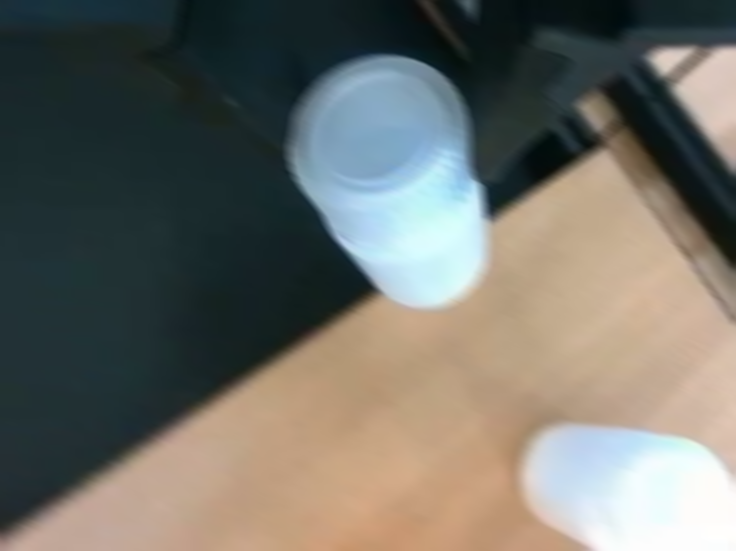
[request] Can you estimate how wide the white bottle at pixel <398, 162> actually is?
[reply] A gripper closing on the white bottle at pixel <398, 162> needs an opening of about 28 millimeters.
